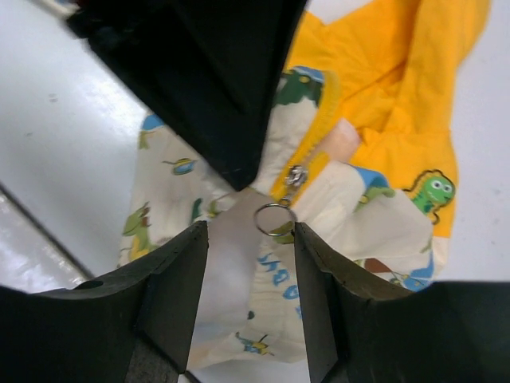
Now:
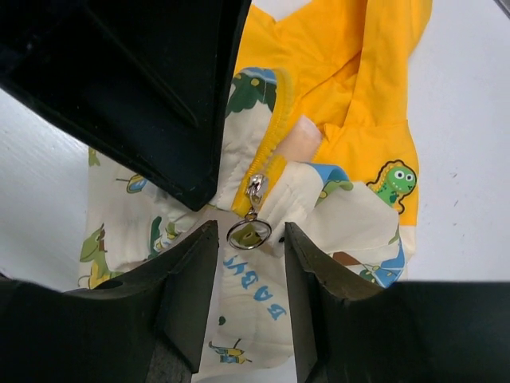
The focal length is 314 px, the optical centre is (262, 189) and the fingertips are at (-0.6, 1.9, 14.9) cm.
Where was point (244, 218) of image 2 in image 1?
[278, 203]
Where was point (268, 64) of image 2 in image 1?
[314, 65]
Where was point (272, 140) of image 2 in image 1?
[316, 134]
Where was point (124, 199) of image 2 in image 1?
[169, 180]
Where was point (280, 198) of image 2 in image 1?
[318, 192]
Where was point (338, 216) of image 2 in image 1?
[374, 222]
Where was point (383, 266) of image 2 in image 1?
[412, 276]
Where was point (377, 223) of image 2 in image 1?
[411, 231]
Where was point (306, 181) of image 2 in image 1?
[347, 180]
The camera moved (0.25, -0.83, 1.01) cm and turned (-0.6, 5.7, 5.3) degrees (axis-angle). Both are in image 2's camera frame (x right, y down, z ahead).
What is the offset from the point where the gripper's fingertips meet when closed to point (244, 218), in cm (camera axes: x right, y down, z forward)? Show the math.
In image 1: (278, 203)
Lens distortion: small
Corrected for the turn = (278, 203) rotated by (0.6, -5.7, -5.3) degrees = (248, 200)
Parallax in y = 200 - 218 = -18 px
Pixels from centre = 200 - 189 = 11 px
Depth = (focal length × move down - pixels from centre × move ahead) / parallax = (314 × (-0.83) - 11 × 1.01) / (-18) = (-260.62 - 11.11) / (-18) = -271.73 / (-18) = 15.1 cm
Right of the camera = (x - centre x) × depth / focal length = (244 - 262) × 15.1 / 314 = -0.9 cm
Down from the camera = (y - centre y) × depth / focal length = (218 - 189) × 15.1 / 314 = 1.4 cm
Offset = (right, down, depth) - fingertips = (-0.9, 1.4, 15.1) - (-0.6, 1.9, 14.9) = (-0.3, -0.5, 0.2) cm
Would the fingertips close on that exact spot? maybe
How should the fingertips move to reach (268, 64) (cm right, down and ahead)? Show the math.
In image 1: (314, 65)
Lens distortion: small
Corrected for the turn = (314, 65) rotated by (0.6, -5.7, -5.3) degrees = (271, 60)
Parallax in y = 60 - 64 = -4 px, too small to triangulate
Depth by eye ≈ 33.9 cm
Right of the camera = (x - centre x) × depth / focal length = (268 - 262) × 33.9 / 314 = 0.6 cm
Down from the camera = (y - centre y) × depth / focal length = (64 - 189) × 33.9 / 314 = -13.5 cm
Offset = (right, down, depth) - fingertips = (0.6, -13.5, 33.9) - (-0.6, 1.9, 14.9) = (1.2, -15.4, 19.0) cm
Would the fingertips close on that exact spot? no
